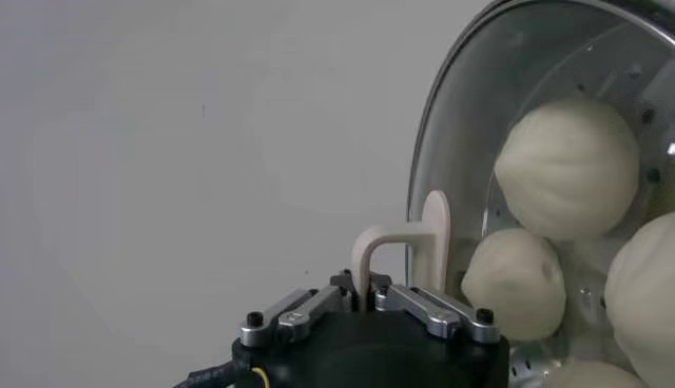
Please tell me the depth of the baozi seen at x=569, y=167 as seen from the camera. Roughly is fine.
About 0.17m

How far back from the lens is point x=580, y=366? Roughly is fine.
About 0.18m

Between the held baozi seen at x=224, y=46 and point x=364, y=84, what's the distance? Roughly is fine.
Not in the image

